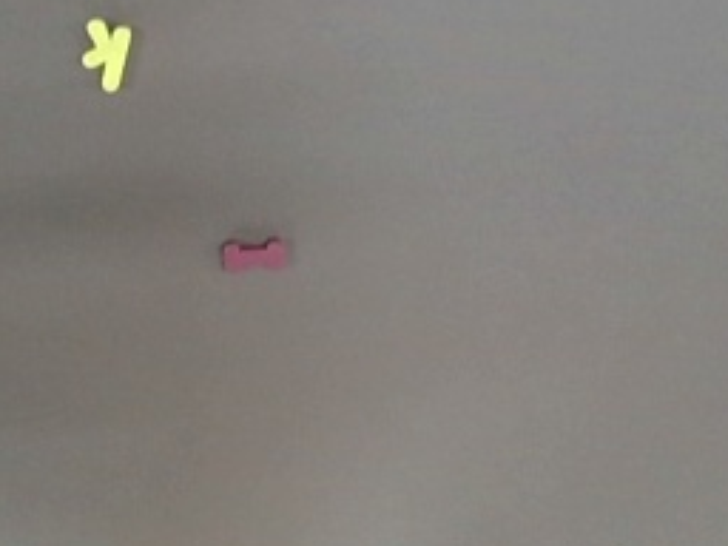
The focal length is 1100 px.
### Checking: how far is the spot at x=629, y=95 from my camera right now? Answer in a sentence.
Along the camera's viewing axis, the spot at x=629, y=95 is 57.6 cm out.

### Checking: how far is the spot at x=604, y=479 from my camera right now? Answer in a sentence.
Along the camera's viewing axis, the spot at x=604, y=479 is 66.5 cm out.

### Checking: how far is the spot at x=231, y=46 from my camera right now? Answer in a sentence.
Along the camera's viewing axis, the spot at x=231, y=46 is 55.1 cm out.

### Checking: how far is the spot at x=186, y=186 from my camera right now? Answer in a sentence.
Along the camera's viewing axis, the spot at x=186, y=186 is 57.7 cm out.

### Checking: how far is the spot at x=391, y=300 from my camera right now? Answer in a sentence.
Along the camera's viewing axis, the spot at x=391, y=300 is 61.1 cm out.

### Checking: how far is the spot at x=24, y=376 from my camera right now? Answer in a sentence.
Along the camera's viewing axis, the spot at x=24, y=376 is 61.3 cm out.

